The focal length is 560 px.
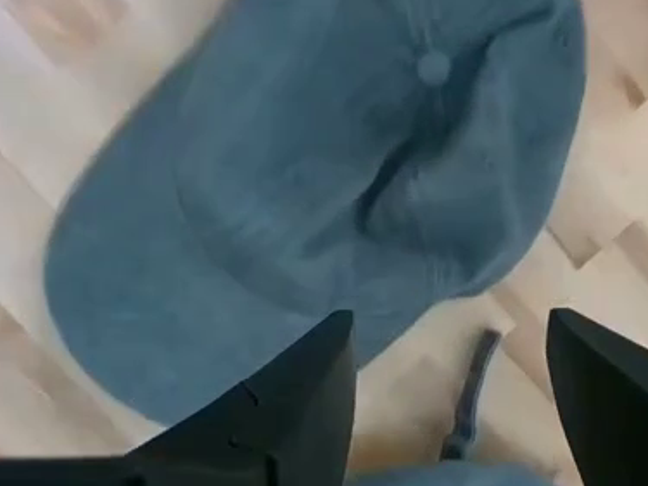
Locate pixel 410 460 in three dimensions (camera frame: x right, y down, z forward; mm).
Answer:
(44, 111, 281)

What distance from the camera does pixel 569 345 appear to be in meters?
0.088

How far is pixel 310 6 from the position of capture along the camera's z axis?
241mm

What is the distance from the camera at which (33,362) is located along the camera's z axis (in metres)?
0.286

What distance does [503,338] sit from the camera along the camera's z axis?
0.279m

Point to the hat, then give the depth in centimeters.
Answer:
(327, 161), 25.5 centimeters

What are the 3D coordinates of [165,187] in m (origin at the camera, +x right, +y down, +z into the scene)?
(-0.069, -0.024, 0.261)

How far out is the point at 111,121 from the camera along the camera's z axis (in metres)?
0.281

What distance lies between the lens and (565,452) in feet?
0.930

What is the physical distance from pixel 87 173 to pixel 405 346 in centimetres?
17.1

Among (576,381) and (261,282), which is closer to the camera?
(576,381)

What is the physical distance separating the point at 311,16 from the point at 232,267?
4.46 inches

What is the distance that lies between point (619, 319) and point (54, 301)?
0.272 metres

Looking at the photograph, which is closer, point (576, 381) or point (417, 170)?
point (576, 381)

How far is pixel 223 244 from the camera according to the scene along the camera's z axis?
0.835 ft

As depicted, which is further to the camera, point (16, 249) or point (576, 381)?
point (16, 249)

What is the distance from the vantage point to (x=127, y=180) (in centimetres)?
26.7

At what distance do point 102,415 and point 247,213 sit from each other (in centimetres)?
12.4
